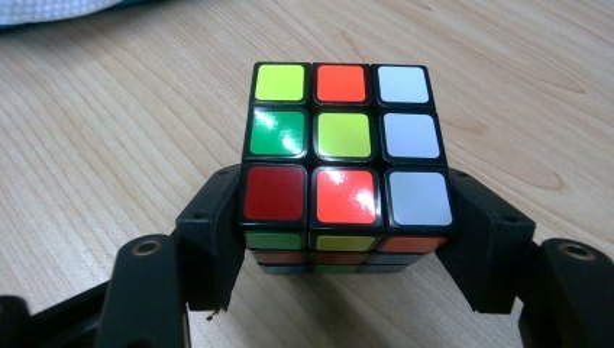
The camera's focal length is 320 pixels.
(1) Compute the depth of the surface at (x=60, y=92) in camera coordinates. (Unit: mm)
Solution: 167 mm.
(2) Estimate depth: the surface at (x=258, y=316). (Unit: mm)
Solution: 118 mm.
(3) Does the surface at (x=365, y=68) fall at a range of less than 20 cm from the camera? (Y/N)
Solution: Y.
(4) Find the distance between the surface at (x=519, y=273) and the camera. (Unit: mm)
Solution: 65 mm.
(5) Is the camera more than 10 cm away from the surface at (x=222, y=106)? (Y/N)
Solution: Y.
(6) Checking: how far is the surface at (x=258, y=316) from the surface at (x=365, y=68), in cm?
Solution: 9.4 cm.
